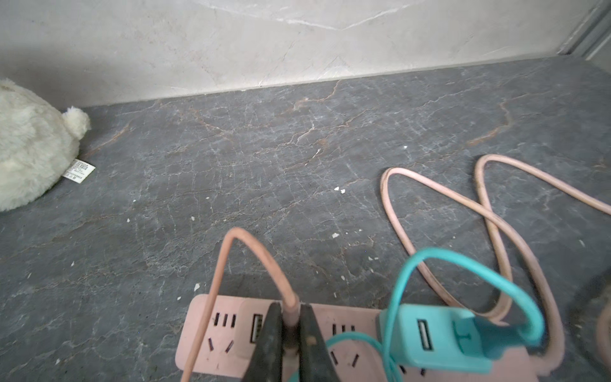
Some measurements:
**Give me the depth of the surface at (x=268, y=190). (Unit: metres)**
0.247

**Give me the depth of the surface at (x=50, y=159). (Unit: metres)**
0.242

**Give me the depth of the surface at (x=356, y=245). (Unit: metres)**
0.208

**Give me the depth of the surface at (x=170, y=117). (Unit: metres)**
0.325

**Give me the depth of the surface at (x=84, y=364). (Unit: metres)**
0.168

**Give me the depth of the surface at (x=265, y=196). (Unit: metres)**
0.243

